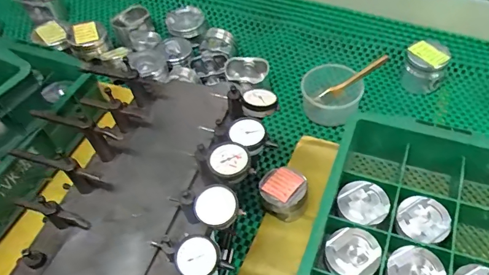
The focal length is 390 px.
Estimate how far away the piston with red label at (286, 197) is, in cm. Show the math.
Edges: (284, 166), (285, 221)
True size ≈ 9.8 cm
Size in pixels = √((285 − 284)² + (221 − 166)²) = 55 px
Depth = focal length × true size / size in pixels = 390 × 9.8 / 55 = 69.5 cm
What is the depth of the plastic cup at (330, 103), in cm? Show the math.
Edges: (300, 88), (364, 88)
True size ≈ 13.6 cm
Size in pixels = 364 − 300 = 64 px
Depth = focal length × true size / size in pixels = 390 × 13.6 / 64 = 82.9 cm
